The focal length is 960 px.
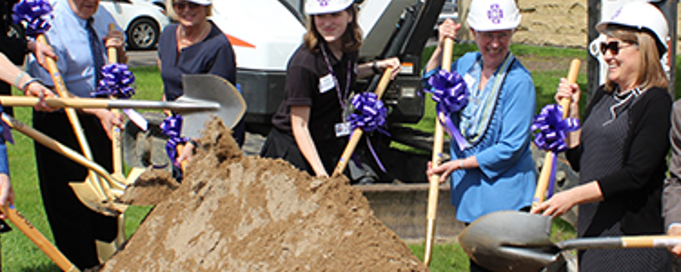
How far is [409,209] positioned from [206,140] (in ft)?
8.49

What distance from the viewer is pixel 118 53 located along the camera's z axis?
231 inches

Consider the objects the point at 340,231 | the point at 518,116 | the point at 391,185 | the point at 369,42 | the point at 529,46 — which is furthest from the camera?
the point at 529,46

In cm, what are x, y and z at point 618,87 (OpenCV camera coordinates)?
(112, -19, 379)

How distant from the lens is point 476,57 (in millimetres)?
4643

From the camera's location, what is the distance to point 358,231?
139 inches

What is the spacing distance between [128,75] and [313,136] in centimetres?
106

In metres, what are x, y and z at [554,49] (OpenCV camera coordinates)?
(4.17, -1.68, 18.43)

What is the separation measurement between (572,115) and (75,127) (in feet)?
8.62

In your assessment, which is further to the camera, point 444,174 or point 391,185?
point 391,185

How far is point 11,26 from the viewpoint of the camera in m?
5.21

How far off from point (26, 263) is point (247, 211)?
9.64ft

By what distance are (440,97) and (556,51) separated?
45.9 feet

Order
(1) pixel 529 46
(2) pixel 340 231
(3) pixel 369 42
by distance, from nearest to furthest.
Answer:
(2) pixel 340 231 → (3) pixel 369 42 → (1) pixel 529 46

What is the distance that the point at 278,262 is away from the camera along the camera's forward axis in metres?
3.63

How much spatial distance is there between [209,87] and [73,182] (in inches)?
40.5

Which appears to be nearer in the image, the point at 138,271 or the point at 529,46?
the point at 138,271

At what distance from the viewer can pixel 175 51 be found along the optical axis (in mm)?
5423

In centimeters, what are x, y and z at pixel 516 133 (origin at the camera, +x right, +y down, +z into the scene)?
(80, -1, 433)

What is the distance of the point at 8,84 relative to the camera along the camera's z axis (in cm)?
521

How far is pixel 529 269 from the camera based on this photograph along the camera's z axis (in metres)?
3.76

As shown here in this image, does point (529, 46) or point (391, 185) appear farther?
point (529, 46)

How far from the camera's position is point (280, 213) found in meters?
3.80
